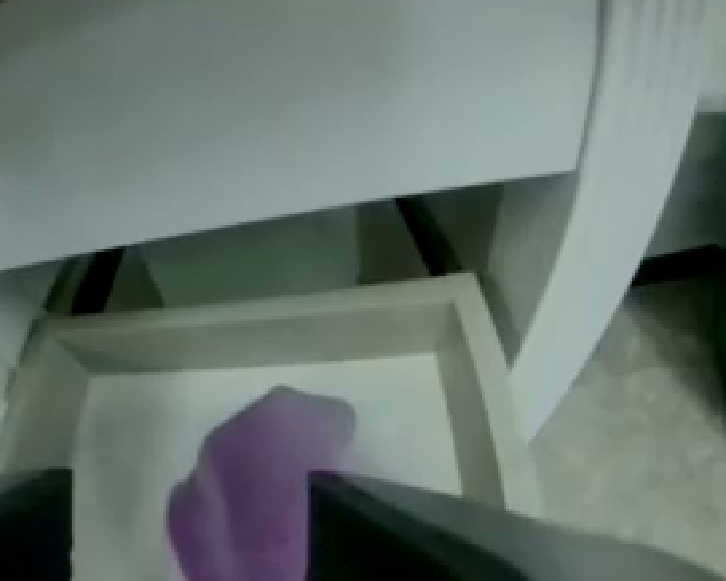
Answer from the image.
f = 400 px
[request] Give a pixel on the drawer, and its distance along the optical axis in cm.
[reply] (x=250, y=325), 20.3 centimeters
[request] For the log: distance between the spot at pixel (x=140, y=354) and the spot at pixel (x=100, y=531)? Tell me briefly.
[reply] About 10.8 centimeters, straight-line.
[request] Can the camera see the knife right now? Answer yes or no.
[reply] no
